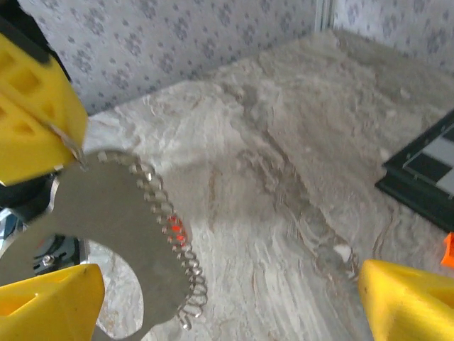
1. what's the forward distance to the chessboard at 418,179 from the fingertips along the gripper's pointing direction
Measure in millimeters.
225 millimeters or so.
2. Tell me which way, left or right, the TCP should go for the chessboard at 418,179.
It's right for the chessboard at 418,179.
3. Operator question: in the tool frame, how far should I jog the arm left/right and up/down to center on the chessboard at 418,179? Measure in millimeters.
The gripper should go 231 millimeters to the right and 79 millimeters down.
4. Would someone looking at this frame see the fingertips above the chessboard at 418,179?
No.
